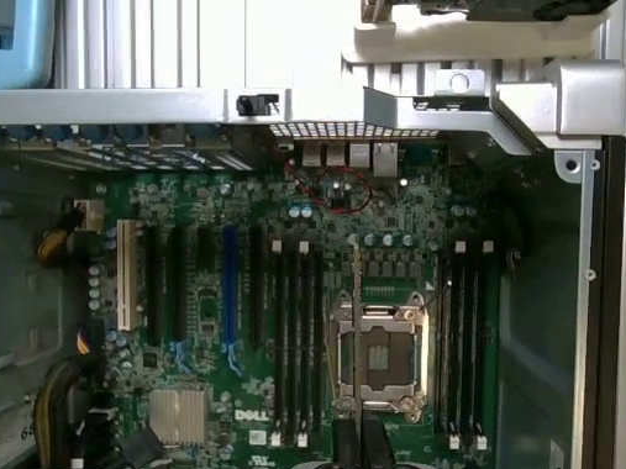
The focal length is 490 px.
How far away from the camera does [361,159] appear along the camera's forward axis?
350 mm

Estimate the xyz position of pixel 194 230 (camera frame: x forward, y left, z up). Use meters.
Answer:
(0.388, 0.094, 0.003)

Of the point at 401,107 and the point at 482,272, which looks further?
the point at 482,272

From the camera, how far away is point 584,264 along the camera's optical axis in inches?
8.69

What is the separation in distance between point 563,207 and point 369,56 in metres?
0.210

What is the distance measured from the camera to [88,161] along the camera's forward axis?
1.096 ft

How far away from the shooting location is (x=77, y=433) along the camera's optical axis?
15.26 inches

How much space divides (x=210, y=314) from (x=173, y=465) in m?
0.129

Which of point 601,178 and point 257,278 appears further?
point 257,278

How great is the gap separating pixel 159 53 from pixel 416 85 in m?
0.211

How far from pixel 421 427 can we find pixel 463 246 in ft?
0.484

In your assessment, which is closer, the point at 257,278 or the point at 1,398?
the point at 1,398

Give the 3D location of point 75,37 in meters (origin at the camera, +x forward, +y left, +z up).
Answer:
(0.408, 0.196, 0.163)

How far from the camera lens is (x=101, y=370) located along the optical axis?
391 millimetres

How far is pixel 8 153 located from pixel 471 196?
31.7 cm

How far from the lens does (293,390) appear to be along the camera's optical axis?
0.381m

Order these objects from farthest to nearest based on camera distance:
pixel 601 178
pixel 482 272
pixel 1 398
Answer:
pixel 482 272, pixel 1 398, pixel 601 178

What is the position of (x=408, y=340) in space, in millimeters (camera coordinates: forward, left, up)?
(374, -74, -82)

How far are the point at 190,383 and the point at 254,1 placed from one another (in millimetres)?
313

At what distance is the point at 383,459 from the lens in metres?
0.117

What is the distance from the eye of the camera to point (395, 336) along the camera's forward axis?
0.375 metres

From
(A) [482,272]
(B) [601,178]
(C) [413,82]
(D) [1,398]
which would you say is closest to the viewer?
(B) [601,178]

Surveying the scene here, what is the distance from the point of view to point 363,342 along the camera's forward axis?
375 mm
